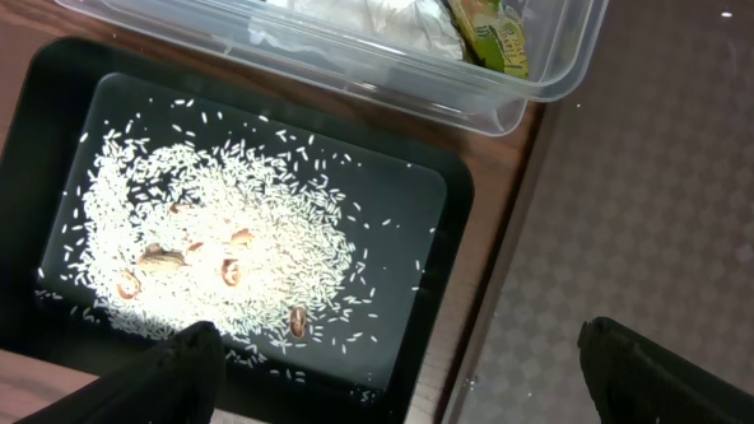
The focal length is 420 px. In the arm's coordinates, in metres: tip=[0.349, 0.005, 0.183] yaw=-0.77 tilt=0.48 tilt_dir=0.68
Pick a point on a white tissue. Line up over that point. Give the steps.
White tissue: pixel (377, 1)
Where the gripper would land: (380, 250)
Offset right in the picture ≈ -0.004 m
Offset up in the picture ≈ 0.161 m
Picture right, in the arm's axes = (cos(yaw), sin(yaw)) = (cos(-0.77), sin(-0.77)) = (0.718, -0.696)
Picture up, in the arm's axes = (-sin(yaw), cos(yaw)) = (0.696, 0.718)
Move = offset right × picture right + offset up × picture up = -0.004 × (0.718, -0.696) + 0.161 × (0.696, 0.718) = (0.109, 0.118) m
Target = tip + move = (0.349, 0.005) + (0.109, 0.118) = (0.458, 0.123) m
Length of the move = √(0.109² + 0.118²) = 0.161 m
Lined up to begin with (within 0.02 m)? 0.161 ≥ 0.02, so no
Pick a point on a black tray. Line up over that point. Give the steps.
Black tray: pixel (88, 80)
Where the gripper would land: (380, 250)
Offset right in the picture ≈ -0.195 m
Offset up in the picture ≈ 0.112 m
Picture right, in the arm's axes = (cos(yaw), sin(yaw)) = (cos(-0.77), sin(-0.77)) = (0.718, -0.696)
Picture up, in the arm's axes = (-sin(yaw), cos(yaw)) = (0.696, 0.718)
Move = offset right × picture right + offset up × picture up = -0.195 × (0.718, -0.696) + 0.112 × (0.696, 0.718) = (-0.062, 0.216) m
Target = tip + move = (0.349, 0.005) + (-0.062, 0.216) = (0.287, 0.221) m
Length of the move = √((-0.062)² + 0.216²) = 0.225 m
Lined up to begin with (within 0.02 m)? 0.225 ≥ 0.02, so no
